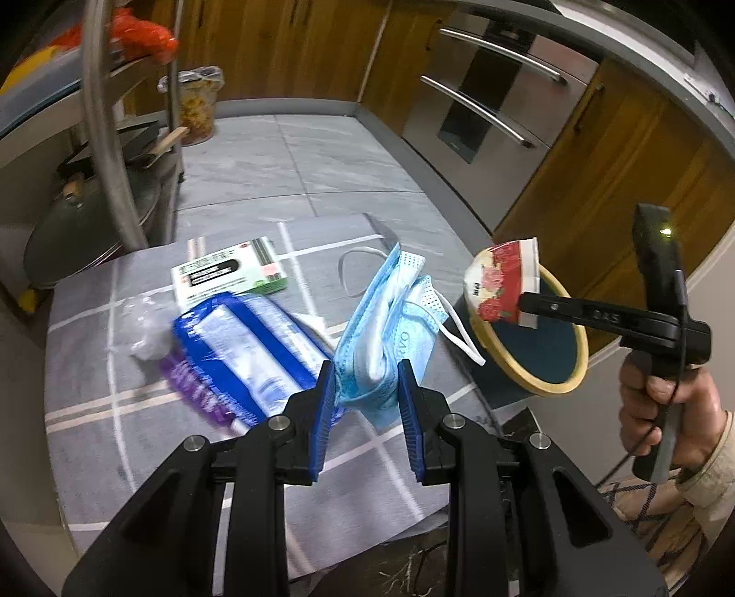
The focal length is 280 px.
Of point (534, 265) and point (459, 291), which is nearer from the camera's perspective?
point (534, 265)

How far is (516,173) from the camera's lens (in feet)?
2.02

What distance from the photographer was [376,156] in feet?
3.55

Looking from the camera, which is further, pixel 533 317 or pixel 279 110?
pixel 279 110

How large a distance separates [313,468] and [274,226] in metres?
0.36

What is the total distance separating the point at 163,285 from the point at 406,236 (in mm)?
667

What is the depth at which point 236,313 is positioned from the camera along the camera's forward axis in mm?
241

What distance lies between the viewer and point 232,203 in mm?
713

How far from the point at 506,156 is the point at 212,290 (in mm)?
760

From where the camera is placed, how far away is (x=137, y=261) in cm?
27.9

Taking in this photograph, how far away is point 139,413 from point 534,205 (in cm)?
84.3

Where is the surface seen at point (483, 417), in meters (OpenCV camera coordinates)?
(0.138, 0.134, 0.287)

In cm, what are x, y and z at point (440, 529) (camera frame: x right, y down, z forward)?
(14.0, 41.9, 37.8)

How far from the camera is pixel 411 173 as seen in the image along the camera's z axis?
1.03 metres

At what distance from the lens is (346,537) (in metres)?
0.19

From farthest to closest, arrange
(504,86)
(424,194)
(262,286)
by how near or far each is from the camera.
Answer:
1. (424,194)
2. (504,86)
3. (262,286)

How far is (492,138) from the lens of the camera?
0.65m
